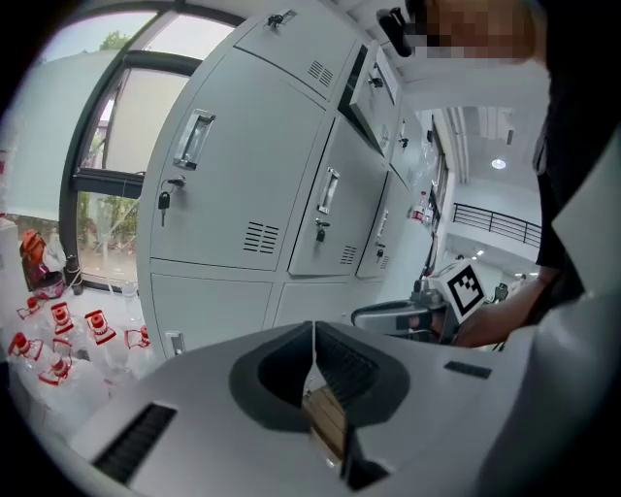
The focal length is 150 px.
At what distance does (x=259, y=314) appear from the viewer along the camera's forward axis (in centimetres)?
35.3

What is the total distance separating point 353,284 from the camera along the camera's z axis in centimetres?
55.5

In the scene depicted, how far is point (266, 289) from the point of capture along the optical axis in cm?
34.4

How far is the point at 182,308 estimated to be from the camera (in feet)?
0.78

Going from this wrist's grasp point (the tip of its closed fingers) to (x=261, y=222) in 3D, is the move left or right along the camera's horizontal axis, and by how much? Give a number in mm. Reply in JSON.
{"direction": "left", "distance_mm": 111}

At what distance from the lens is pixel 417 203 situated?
770mm

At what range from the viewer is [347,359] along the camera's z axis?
0.06 metres

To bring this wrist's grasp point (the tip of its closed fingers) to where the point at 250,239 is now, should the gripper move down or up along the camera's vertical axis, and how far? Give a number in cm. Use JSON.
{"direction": "up", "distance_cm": 7.4}

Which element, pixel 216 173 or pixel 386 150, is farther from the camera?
pixel 386 150

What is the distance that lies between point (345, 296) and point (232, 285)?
16.30 inches

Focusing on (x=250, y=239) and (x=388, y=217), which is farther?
(x=388, y=217)

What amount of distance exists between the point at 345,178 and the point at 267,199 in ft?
0.72

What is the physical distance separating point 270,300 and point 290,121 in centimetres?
42.4

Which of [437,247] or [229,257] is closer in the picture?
[229,257]

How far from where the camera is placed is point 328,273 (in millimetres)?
440

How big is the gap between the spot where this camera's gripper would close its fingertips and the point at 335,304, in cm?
45.1

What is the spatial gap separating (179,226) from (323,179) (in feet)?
1.03

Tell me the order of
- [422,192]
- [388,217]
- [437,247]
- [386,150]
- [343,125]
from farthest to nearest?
[437,247], [422,192], [388,217], [386,150], [343,125]

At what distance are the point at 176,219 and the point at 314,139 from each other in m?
0.33

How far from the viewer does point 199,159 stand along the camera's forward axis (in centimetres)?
19.1

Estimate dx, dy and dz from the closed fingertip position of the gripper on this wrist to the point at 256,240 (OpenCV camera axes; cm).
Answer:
(-12.3, -7.2, 18.7)

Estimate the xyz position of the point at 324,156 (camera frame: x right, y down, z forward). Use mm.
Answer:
(32, -223, 317)

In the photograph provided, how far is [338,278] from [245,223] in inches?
13.41

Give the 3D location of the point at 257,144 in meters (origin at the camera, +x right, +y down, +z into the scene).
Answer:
(-0.103, -0.202, 0.237)

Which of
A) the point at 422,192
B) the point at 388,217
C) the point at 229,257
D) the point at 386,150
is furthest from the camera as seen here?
the point at 422,192

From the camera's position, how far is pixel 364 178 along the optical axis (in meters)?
0.41

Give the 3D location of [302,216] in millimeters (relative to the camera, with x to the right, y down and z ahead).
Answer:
(-21, -77, 343)
